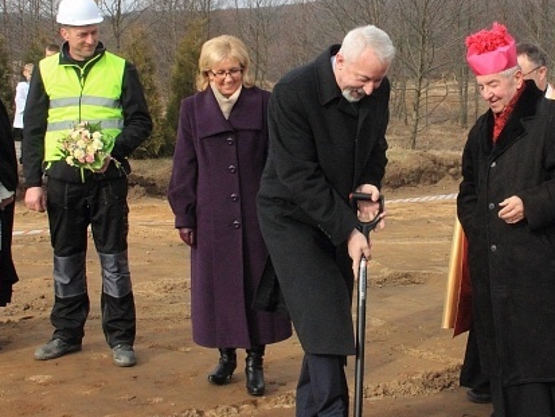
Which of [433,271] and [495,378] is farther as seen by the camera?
[433,271]

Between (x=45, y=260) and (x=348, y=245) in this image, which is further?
(x=45, y=260)

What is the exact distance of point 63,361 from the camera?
22.1ft

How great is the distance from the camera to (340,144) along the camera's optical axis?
15.4 feet

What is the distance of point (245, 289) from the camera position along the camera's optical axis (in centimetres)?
590

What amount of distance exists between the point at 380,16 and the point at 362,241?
63.7 feet

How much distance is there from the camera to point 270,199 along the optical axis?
4.86 m

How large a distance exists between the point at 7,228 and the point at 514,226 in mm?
3467

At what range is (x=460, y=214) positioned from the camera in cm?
531

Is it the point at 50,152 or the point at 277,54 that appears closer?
the point at 50,152

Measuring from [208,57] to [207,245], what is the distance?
1.03 metres

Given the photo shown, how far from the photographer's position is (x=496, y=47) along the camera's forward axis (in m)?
4.79

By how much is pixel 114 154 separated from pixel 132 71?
53cm

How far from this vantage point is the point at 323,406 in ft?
15.3

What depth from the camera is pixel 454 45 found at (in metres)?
25.3

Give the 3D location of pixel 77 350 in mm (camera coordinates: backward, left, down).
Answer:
(-6919, 1286, 910)

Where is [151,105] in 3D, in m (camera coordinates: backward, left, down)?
(-20.86, 2.44, -1.98)

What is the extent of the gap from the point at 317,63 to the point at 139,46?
678 inches

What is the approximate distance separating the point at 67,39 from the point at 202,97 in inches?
37.8

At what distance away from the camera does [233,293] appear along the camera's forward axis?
19.4 ft

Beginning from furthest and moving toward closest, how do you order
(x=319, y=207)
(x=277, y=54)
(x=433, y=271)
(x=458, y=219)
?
1. (x=277, y=54)
2. (x=433, y=271)
3. (x=458, y=219)
4. (x=319, y=207)

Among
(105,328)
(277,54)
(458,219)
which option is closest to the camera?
(458,219)

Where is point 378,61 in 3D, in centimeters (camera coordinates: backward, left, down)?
(-439, -41, -60)
